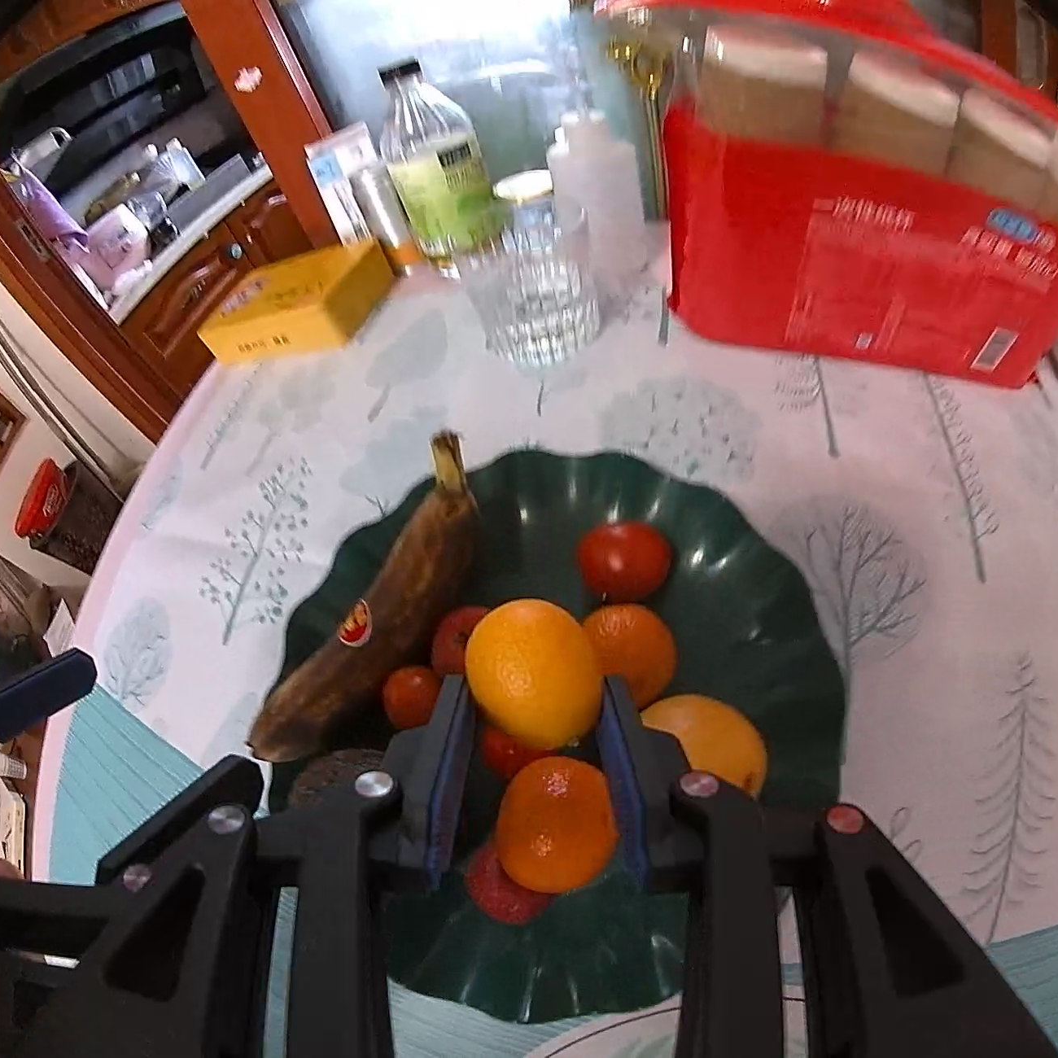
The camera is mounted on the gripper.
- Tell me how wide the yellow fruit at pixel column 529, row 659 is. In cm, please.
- I'd estimate 2.9 centimeters.
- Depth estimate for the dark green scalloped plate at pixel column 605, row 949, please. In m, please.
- Estimated at 0.141 meters.
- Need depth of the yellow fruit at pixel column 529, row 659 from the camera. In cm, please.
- About 10.7 centimeters from the camera.
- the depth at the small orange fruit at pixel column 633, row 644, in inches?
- 6.4 inches, roughly.
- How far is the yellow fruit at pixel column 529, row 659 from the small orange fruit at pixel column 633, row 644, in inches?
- 2.6 inches or so.
